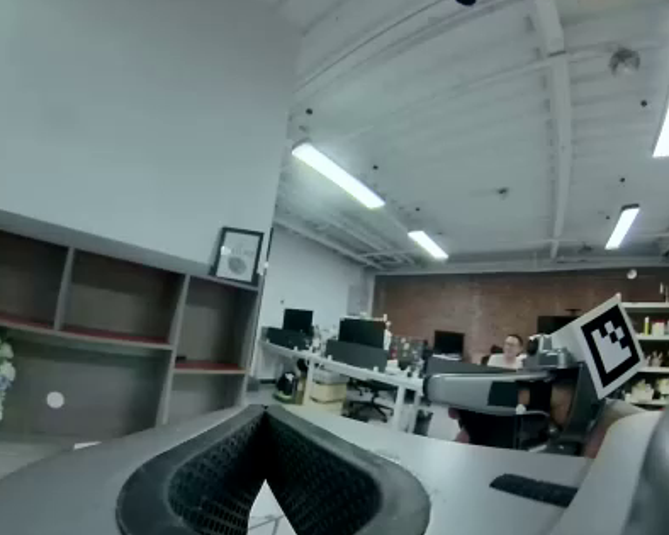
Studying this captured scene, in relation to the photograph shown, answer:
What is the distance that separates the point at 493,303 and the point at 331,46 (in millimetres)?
4890

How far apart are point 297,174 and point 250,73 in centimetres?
203.5

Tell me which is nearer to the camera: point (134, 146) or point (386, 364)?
point (134, 146)

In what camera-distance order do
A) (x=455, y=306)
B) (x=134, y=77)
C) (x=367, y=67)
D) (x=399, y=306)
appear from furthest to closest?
(x=399, y=306), (x=455, y=306), (x=367, y=67), (x=134, y=77)

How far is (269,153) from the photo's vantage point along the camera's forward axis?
3.448ft

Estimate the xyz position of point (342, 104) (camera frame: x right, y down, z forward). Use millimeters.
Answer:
(122, -1349, 1998)

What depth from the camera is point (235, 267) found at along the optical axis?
2.691ft

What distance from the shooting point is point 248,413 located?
0.09m

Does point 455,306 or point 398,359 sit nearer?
point 398,359

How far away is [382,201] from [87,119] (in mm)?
2509

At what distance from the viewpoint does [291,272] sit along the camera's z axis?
442.6cm

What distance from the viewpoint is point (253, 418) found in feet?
0.30

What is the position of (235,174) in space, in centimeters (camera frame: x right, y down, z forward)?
(-36.5, -36.7, 90.6)

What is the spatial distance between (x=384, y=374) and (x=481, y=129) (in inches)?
96.14

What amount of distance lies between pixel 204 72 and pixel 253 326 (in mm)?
1028

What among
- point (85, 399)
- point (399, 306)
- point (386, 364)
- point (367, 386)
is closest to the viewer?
point (85, 399)

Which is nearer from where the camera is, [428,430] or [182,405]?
[182,405]

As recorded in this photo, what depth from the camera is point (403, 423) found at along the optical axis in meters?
2.78

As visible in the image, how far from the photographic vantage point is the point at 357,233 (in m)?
4.41

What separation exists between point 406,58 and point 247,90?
1236 millimetres

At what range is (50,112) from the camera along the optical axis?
388 mm

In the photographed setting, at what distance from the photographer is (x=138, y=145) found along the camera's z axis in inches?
24.24

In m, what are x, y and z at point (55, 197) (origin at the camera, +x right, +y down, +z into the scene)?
(-0.733, -0.209, 0.422)
